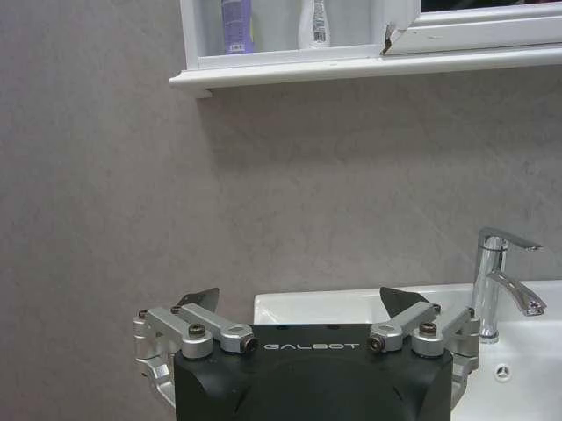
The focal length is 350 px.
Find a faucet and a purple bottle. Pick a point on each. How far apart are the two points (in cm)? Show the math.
Faucet: at (494, 240), depth: about 53.6 cm
Purple bottle: at (242, 32), depth: about 50.8 cm
Difference in the image plane: about 49.7 cm
Depth difference = 53.6 - 50.8 = 2.8 cm
Straight-line distance = sqrt(difference in the image plane^2 + depth difference^2) = sqrt(49.7^2 + 2.8^2) = 49.8 cm
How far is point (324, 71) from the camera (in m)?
0.467
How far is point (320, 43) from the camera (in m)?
0.507
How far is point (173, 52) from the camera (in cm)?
58.4
